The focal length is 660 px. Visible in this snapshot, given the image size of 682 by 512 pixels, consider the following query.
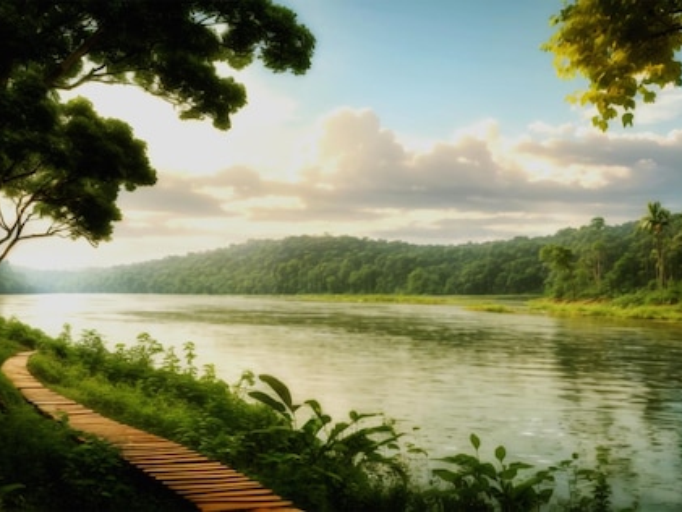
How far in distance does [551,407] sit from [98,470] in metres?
15.6

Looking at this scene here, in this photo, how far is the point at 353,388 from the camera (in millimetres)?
24610

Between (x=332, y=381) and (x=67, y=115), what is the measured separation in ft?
44.1

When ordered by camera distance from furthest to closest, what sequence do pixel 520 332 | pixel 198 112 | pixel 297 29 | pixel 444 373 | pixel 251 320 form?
1. pixel 251 320
2. pixel 520 332
3. pixel 444 373
4. pixel 198 112
5. pixel 297 29

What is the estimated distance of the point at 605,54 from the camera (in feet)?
19.7

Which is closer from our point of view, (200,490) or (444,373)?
(200,490)

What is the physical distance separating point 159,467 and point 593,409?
15.6 metres

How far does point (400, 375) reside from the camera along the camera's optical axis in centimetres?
2832

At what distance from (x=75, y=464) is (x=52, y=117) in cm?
607

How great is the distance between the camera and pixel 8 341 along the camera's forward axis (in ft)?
77.0

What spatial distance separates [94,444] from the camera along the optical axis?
9.43 metres

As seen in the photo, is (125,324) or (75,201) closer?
(75,201)

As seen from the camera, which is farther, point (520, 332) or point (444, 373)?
point (520, 332)

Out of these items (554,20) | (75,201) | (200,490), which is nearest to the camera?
(554,20)

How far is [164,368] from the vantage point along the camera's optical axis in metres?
20.9

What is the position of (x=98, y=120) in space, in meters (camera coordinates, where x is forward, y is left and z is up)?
(18.63, 6.55, 3.67)

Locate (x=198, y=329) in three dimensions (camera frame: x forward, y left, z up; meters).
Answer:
(55.57, 11.60, -6.05)

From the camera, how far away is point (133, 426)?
12355mm

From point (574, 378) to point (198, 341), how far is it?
25.7 metres

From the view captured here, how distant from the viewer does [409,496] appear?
377 inches

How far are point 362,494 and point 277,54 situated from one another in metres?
8.46

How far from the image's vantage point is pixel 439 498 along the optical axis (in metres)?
9.62

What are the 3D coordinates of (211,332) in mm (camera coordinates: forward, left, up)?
(51507, 9784, -5869)
